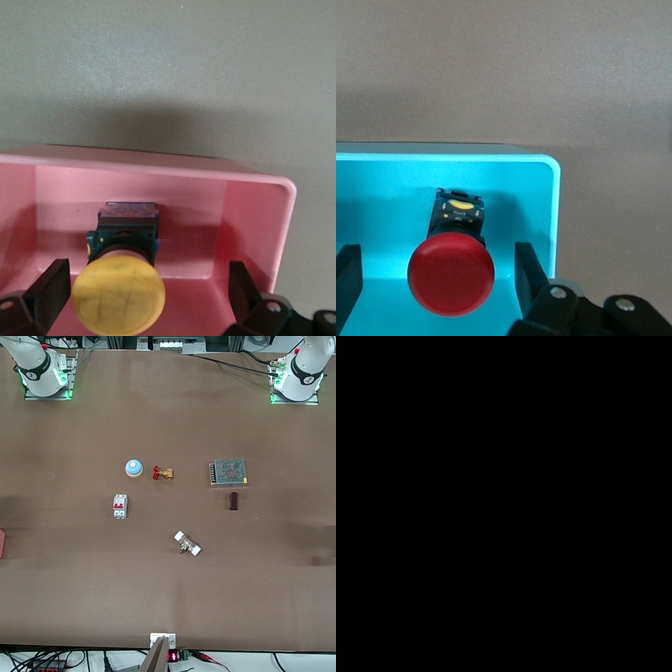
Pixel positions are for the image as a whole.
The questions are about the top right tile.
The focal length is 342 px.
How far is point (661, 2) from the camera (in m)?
0.208
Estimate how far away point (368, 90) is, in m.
0.213
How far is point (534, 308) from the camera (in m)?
0.103
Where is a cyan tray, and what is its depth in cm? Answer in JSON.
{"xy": [396, 168], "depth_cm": 21.8}
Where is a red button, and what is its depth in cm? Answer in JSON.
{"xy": [449, 273], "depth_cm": 14.3}
